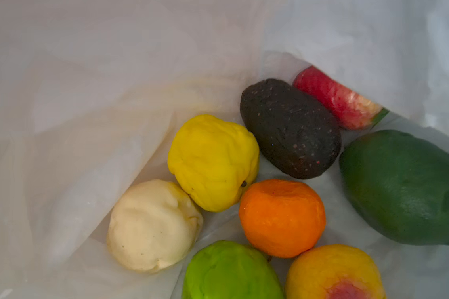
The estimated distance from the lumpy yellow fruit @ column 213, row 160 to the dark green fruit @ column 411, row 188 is 0.129 meters.
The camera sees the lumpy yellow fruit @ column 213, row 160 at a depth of 0.189 meters.
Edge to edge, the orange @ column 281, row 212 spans 0.062 meters.
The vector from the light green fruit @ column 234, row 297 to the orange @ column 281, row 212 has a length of 0.062 meters.
